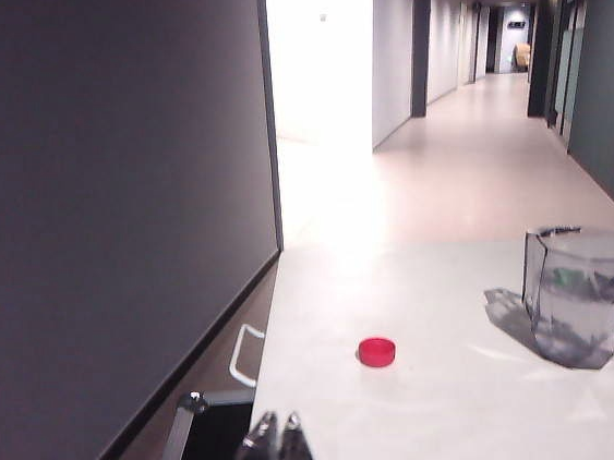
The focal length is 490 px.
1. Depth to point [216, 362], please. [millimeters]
1794 mm
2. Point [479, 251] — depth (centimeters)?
66.1 cm
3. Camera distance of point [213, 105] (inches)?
71.1 in
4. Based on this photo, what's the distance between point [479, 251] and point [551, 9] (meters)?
6.851 m
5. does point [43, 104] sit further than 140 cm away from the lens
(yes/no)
No
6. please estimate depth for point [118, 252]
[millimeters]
1289 mm
